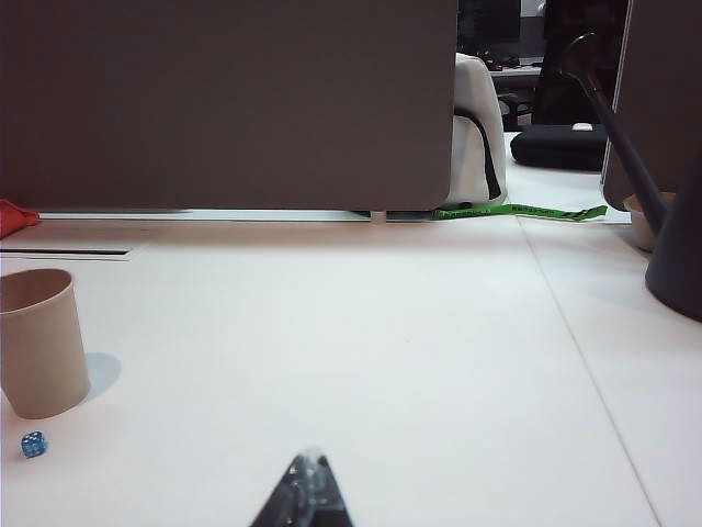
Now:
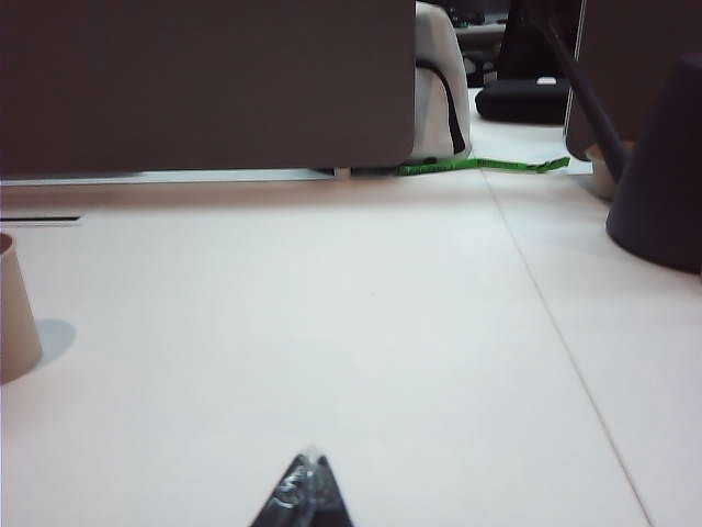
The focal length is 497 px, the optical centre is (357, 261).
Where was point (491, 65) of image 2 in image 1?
[526, 107]
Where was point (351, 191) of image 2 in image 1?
[386, 234]
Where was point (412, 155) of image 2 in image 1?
[448, 200]
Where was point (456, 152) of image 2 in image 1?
[492, 197]
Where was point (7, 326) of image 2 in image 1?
[60, 360]
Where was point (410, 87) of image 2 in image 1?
[447, 136]
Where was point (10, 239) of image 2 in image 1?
[69, 276]
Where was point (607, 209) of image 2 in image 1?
[645, 261]
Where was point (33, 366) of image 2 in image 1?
[82, 399]
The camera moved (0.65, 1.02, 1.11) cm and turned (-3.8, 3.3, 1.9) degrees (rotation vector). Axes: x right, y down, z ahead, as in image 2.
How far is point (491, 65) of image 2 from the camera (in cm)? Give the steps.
In image 1: (526, 107)
Lens distortion: small
Without the rotation = (526, 107) rotated by (3.8, -3.3, -1.9) degrees = (492, 68)
Disparity in y = 68 - 65 = 3 px, too small to triangulate
Estimated depth ≈ 319.7 cm
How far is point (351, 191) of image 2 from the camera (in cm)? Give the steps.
In image 1: (386, 234)
Lens distortion: small
Without the rotation = (386, 234) rotated by (3.8, -3.3, -1.9) degrees = (356, 200)
Disparity in y = 200 - 191 = 9 px, too small to triangulate
Estimated depth ≈ 66.8 cm
